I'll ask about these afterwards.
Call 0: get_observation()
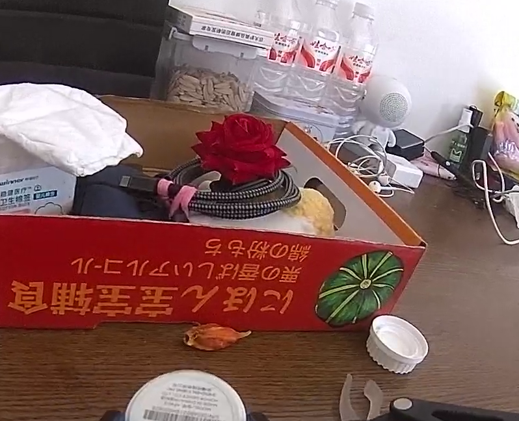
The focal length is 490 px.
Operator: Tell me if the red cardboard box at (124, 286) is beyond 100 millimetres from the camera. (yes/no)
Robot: Yes
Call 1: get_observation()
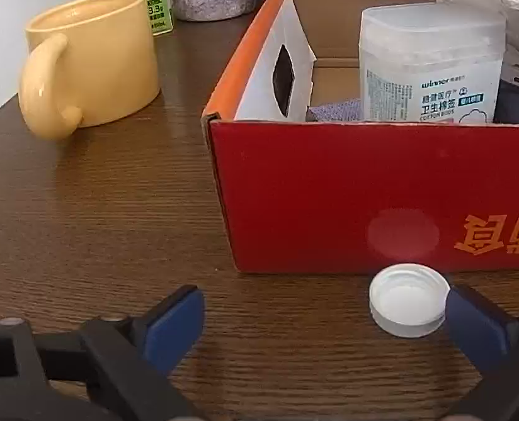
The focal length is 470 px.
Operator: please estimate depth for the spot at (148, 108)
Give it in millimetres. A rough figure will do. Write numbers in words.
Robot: Three hundred thirty-nine millimetres
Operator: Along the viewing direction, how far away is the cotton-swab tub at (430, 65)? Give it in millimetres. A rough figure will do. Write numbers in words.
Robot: One hundred seventy-six millimetres
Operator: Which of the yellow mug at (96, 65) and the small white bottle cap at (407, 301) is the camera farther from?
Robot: The yellow mug
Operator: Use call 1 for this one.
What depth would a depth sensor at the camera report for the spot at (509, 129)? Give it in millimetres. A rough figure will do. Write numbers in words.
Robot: One hundred twenty-nine millimetres
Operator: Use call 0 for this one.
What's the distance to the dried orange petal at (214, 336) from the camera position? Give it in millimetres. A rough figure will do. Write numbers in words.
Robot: Two hundred fifty-six millimetres
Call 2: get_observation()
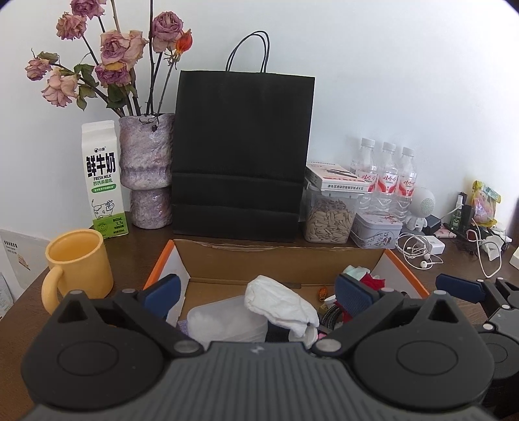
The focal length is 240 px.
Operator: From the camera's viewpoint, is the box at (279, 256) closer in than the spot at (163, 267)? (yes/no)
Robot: No
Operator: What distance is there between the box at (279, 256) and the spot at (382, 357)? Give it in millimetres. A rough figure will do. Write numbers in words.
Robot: Two hundred eighty-nine millimetres
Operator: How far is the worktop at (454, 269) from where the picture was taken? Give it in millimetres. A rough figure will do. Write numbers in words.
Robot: Four hundred seventeen millimetres
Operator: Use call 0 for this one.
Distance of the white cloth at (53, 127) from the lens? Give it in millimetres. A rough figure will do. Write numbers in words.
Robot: Two hundred thirty-four millimetres
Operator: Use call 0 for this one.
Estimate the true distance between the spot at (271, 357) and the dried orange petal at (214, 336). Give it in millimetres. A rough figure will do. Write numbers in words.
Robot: Thirty-eight millimetres
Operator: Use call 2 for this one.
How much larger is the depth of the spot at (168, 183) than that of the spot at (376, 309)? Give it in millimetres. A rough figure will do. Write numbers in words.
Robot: Three hundred ninety millimetres
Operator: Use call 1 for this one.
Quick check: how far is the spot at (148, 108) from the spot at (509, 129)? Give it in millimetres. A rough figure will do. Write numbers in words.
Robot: Two hundred sixty-nine millimetres
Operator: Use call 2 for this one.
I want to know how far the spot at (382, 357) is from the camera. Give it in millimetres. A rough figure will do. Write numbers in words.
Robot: Fifty millimetres
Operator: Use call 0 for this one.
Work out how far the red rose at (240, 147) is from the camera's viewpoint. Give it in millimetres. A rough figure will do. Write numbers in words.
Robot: Three hundred nineteen millimetres
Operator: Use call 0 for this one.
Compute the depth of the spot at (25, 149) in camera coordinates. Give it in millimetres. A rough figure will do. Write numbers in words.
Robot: Two hundred twenty-two millimetres
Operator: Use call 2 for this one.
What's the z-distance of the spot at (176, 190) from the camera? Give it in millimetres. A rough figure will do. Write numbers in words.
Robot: Four hundred sixty-one millimetres
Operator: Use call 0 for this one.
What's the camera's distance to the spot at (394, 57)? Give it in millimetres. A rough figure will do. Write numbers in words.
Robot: Seven hundred sixty-one millimetres
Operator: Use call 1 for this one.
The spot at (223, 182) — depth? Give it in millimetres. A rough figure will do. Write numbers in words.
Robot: One hundred fifty-nine millimetres
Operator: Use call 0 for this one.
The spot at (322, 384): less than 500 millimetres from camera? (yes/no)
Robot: Yes
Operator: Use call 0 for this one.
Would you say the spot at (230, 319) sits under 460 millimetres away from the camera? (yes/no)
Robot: Yes
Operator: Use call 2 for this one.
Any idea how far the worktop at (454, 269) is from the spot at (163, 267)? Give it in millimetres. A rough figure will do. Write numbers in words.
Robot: Five hundred ninety-two millimetres
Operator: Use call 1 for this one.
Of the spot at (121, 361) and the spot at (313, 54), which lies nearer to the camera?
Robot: The spot at (121, 361)
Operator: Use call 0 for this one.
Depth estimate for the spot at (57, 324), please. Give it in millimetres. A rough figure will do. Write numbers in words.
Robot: Two hundred thirty-two millimetres
